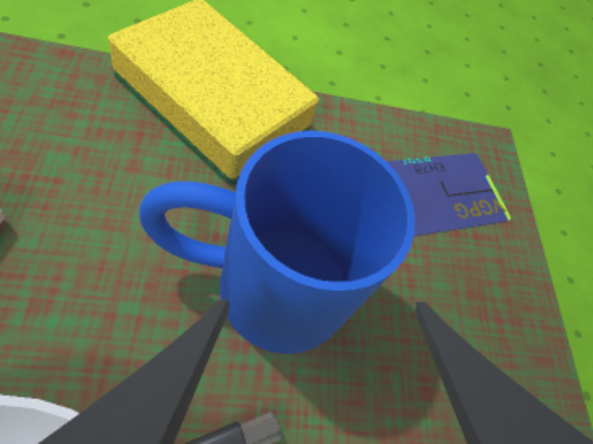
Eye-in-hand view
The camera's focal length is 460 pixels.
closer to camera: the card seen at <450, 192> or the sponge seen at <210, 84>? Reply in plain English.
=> That's the sponge.
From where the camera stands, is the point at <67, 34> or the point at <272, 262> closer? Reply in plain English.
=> The point at <272, 262> is closest.
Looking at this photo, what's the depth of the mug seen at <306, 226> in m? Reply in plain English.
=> 0.244 metres or so.
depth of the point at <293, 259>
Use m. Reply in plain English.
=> It's roughly 0.244 metres from the lens.
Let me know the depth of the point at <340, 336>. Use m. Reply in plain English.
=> Roughly 0.233 metres.
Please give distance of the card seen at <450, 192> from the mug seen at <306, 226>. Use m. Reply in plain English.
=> Roughly 0.107 metres.
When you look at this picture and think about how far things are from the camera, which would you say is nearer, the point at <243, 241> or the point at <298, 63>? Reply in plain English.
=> The point at <243, 241> sits closer.
